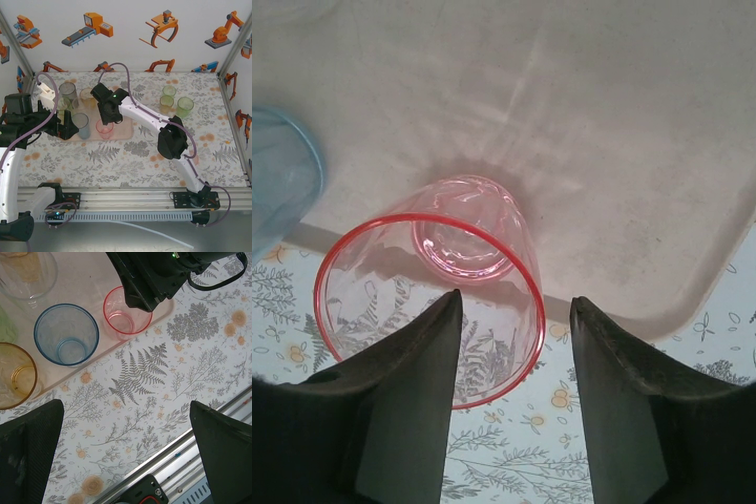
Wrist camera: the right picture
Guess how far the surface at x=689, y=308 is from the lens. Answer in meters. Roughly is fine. 0.24 meters
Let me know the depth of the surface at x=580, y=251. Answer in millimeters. 230 millimeters
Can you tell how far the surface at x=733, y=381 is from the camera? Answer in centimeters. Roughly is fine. 26 centimeters
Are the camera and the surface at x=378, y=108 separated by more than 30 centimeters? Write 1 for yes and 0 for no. 0
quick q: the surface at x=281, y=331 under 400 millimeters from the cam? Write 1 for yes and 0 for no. 1
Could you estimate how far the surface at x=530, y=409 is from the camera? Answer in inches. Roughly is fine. 11 inches
